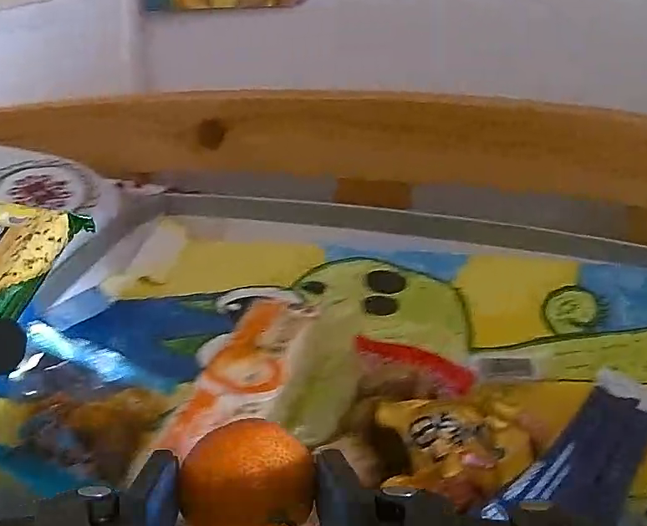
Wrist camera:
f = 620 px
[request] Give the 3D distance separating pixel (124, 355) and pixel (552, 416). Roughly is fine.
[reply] approx. 208 mm
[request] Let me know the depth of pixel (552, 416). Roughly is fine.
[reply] approx. 254 mm
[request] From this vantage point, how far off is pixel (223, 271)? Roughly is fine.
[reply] approx. 376 mm
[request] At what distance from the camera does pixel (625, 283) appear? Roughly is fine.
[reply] approx. 335 mm
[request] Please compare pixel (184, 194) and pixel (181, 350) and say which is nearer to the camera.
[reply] pixel (181, 350)
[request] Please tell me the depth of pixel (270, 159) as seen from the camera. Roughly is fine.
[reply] approx. 399 mm
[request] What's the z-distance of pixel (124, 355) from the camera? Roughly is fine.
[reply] approx. 302 mm
